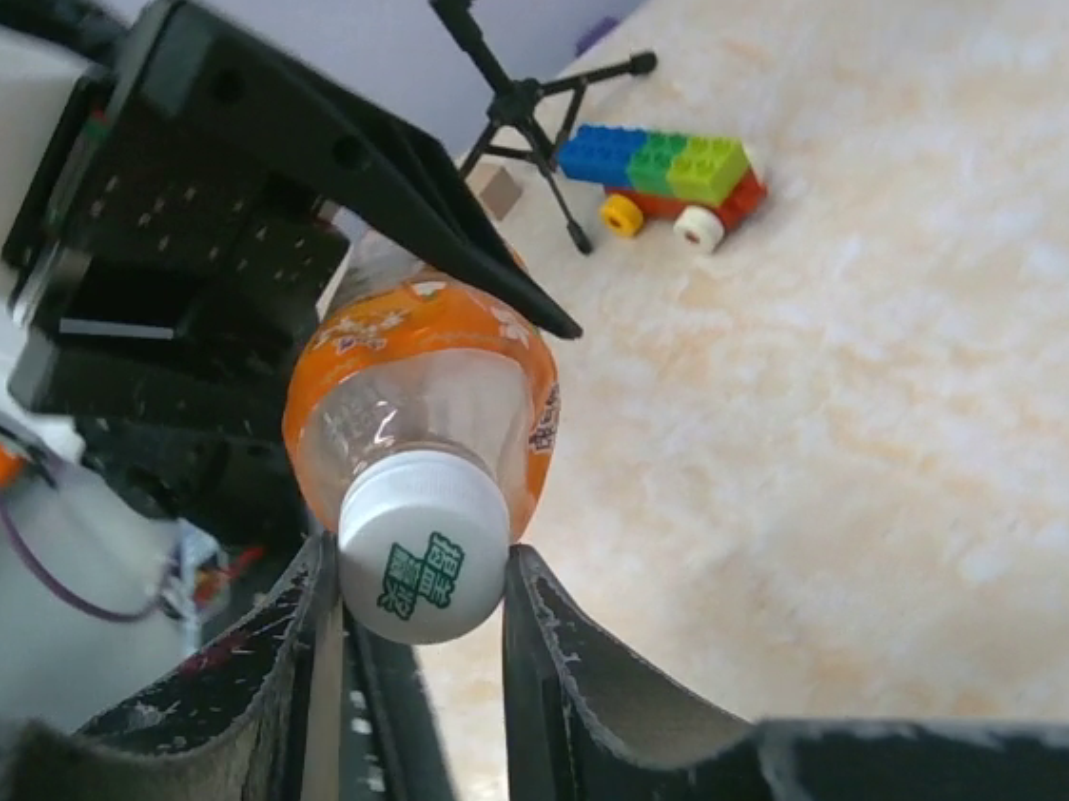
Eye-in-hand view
Quick check: width of the white cap?
1. 2.7 cm
2. 6.0 cm
=> 1
Work out how far the white cap near x=421, y=535 is from the orange bottle near x=421, y=408.
1. 6.8 cm
2. 3.7 cm
=> 2
Between the orange bottle and the white cap, what's closest to the camera?
1. the white cap
2. the orange bottle
=> 1
